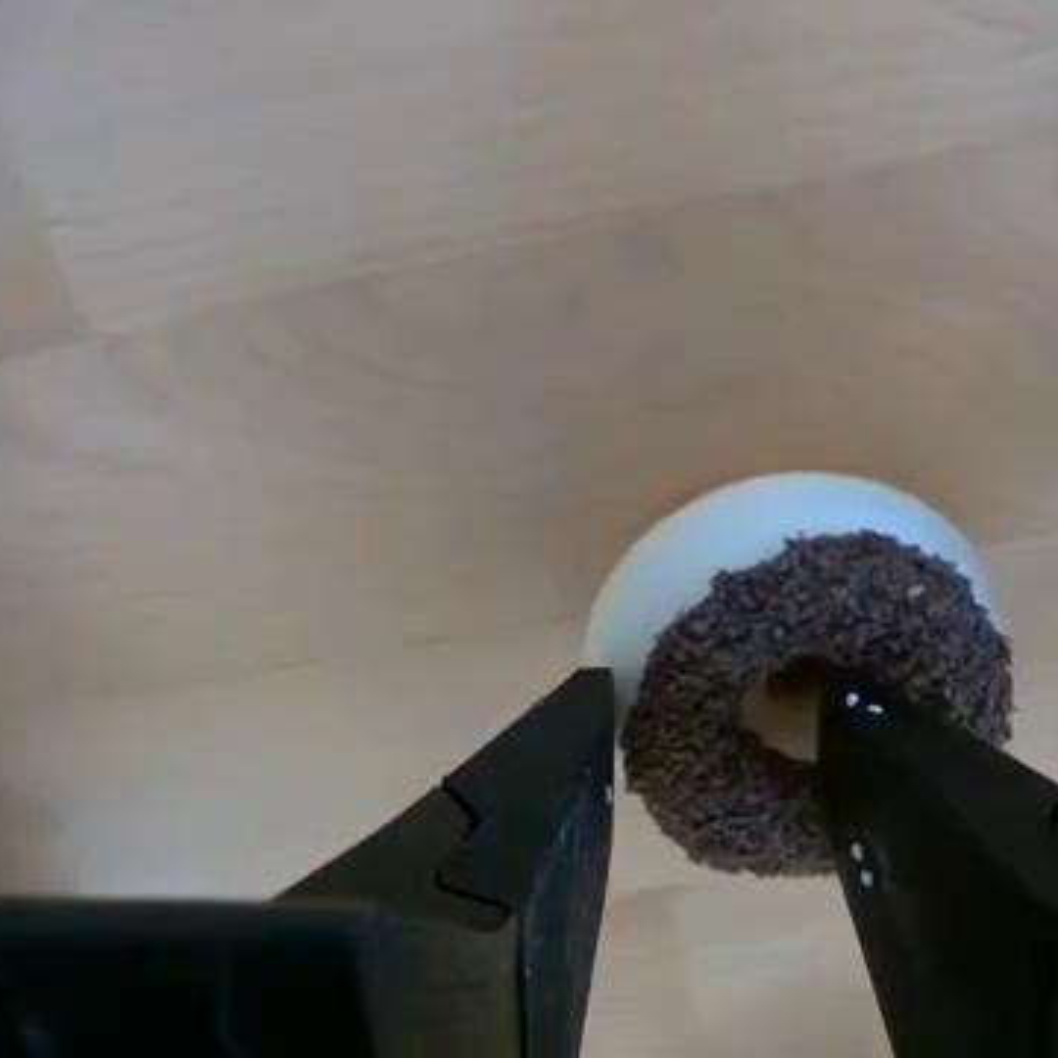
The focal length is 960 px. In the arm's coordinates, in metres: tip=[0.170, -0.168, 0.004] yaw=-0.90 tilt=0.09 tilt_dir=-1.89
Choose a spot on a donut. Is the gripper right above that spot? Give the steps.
Donut: at (812, 692)
Going straight down, the gripper lands at: (687, 704)
Offset right in the picture ~ 0.013 m
Offset up in the picture ~ 0.005 m
Picture right, in the arm's axes = (cos(yaw), sin(yaw)) = (cos(-0.90), sin(-0.90)) = (0.622, -0.783)
Picture up, in the arm's axes = (-sin(yaw), cos(yaw)) = (0.783, 0.622)
Move = offset right * picture right + offset up * picture up = 0.013 * (0.622, -0.783) + 0.005 * (0.783, 0.622) = (0.012, -0.007) m
Target = tip + move = (0.170, -0.168) + (0.012, -0.007) = (0.182, -0.175) m
Distance to move = sqrt(0.012**2 + (-0.007)**2) = 0.014 m
Lined up (within 0.02 m)? 0.014 < 0.02, so yes
